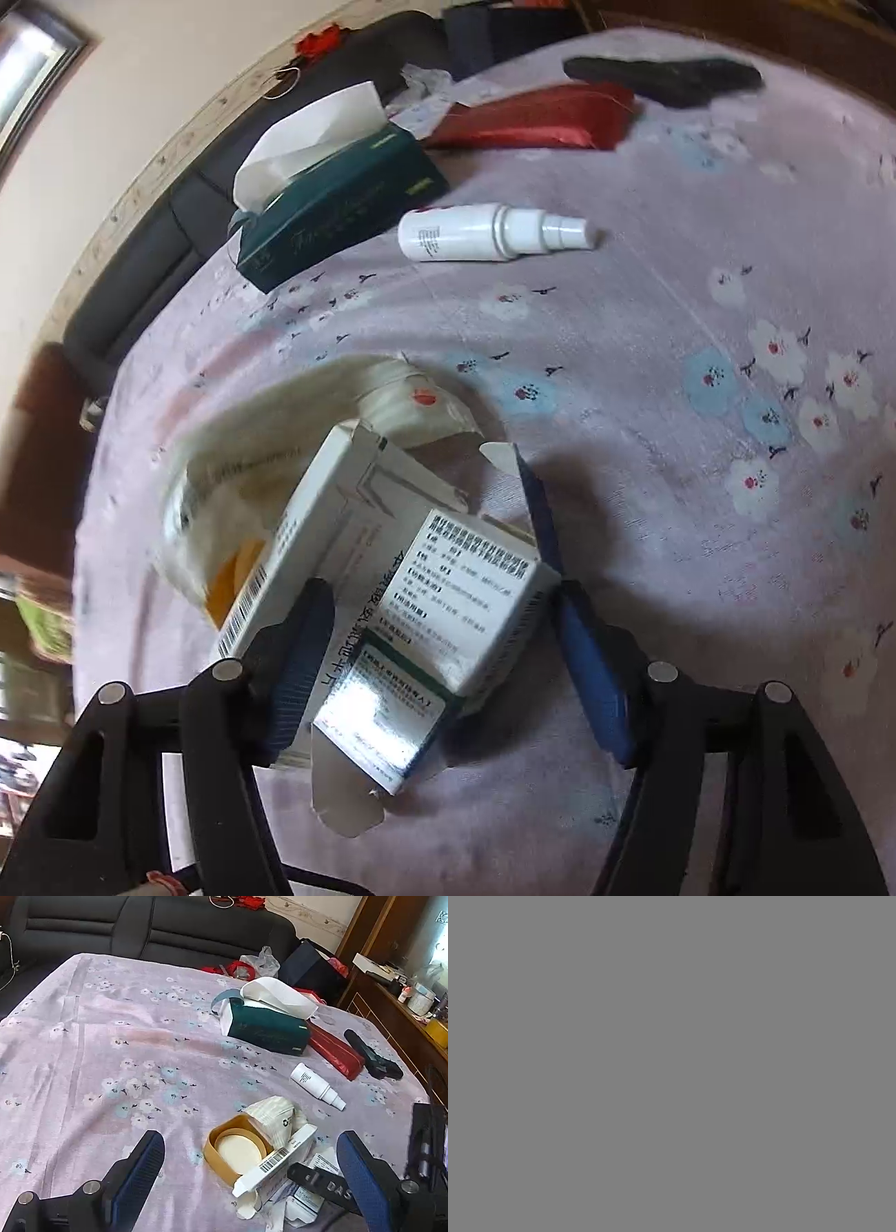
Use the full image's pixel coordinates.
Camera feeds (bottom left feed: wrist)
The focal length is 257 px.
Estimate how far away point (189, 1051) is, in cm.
36.9
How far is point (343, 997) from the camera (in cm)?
130.7
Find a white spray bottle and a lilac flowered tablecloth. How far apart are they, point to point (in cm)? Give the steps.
White spray bottle: pixel (315, 1085), depth ≈ 38.5 cm
Lilac flowered tablecloth: pixel (86, 1058), depth ≈ 28.7 cm
Difference across the image ≈ 31.8 cm
Depth difference = 38.5 − 28.7 = 9.8 cm
Total distance = √(difference across the image² + depth difference²) = √(31.8² + 9.8²) = 33.3 cm
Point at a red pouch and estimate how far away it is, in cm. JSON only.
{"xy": [337, 1050], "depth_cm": 50.3}
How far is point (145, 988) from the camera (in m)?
0.464
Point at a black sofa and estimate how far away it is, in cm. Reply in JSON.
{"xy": [86, 920], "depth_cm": 101.9}
